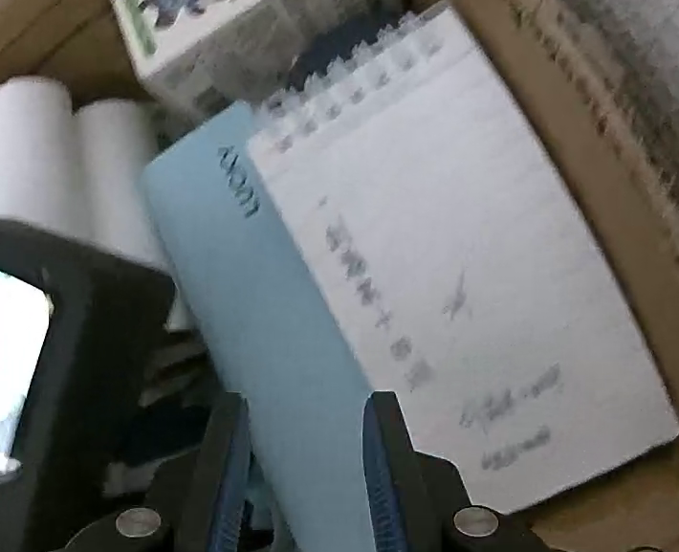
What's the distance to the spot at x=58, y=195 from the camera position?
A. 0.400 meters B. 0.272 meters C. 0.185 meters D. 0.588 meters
C
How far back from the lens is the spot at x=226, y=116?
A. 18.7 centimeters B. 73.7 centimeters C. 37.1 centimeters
A
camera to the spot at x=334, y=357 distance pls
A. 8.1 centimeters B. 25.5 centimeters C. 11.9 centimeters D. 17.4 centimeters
D
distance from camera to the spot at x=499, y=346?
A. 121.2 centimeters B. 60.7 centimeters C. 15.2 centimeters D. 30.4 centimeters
C
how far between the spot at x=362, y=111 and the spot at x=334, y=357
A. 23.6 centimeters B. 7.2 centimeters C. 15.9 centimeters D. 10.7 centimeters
B
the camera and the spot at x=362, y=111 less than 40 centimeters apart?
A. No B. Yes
B
